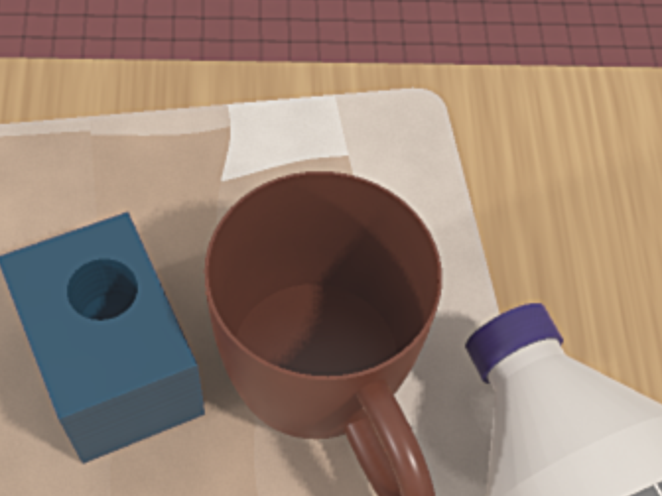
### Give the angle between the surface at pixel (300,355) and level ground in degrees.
Around 0 degrees

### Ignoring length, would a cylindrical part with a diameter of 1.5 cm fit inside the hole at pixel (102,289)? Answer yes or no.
Yes

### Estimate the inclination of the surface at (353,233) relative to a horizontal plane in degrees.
Around 86 degrees

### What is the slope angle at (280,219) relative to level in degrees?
Around 88 degrees

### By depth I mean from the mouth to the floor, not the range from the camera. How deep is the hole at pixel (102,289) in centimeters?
Around 2.5 cm

